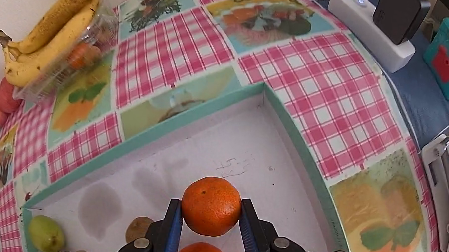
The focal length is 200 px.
the orange at (210, 202) range from camera ... 4 inches
